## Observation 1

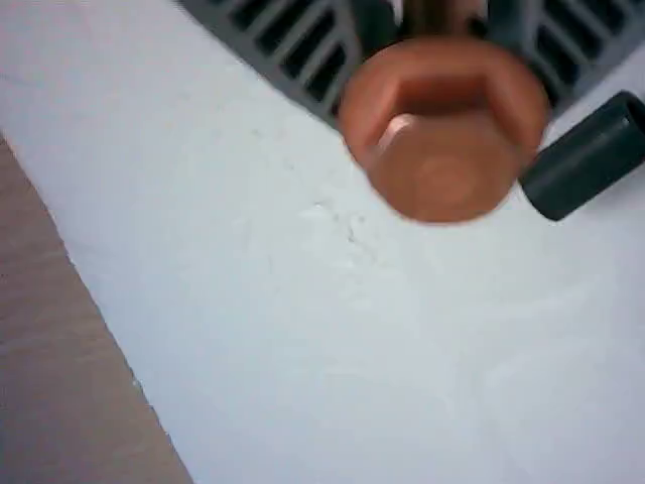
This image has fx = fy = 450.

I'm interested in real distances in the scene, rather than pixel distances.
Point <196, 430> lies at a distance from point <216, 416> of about 1.1 cm.
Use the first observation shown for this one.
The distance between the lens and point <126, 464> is 20.1 cm.
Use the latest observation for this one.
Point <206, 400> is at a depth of 22.1 cm.
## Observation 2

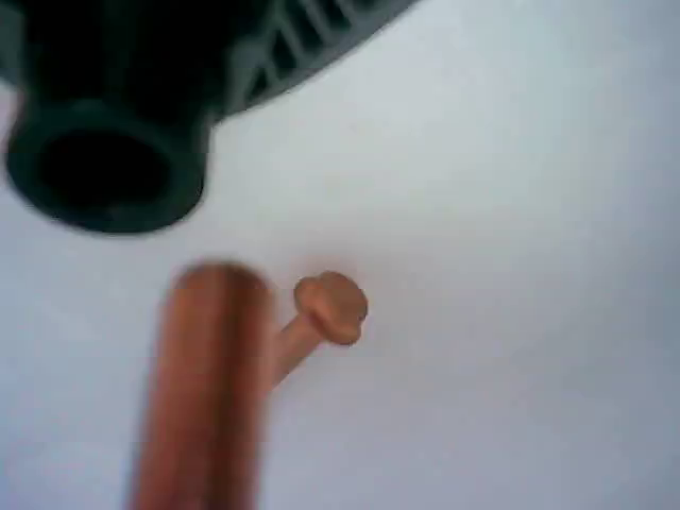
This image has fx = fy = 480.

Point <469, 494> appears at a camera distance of 19.1 cm.
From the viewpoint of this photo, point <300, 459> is 20.1 cm away.
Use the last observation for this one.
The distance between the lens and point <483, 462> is 19.6 cm.
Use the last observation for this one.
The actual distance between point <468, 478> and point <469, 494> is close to 0.6 cm.
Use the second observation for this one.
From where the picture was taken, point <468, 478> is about 19.3 cm away.
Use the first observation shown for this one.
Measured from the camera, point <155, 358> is 22.2 cm away.
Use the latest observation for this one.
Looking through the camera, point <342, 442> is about 20.3 cm away.
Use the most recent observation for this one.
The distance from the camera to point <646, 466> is 19.0 cm.
